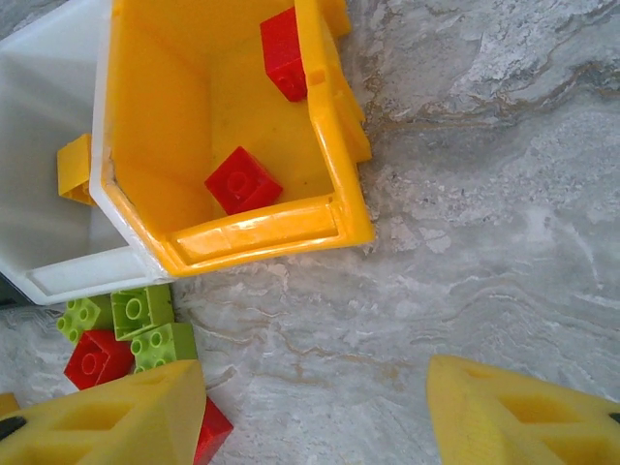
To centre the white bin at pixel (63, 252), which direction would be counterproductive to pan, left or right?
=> right
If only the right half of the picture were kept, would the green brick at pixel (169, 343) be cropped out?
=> yes
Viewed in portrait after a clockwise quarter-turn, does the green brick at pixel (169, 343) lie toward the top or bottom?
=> top
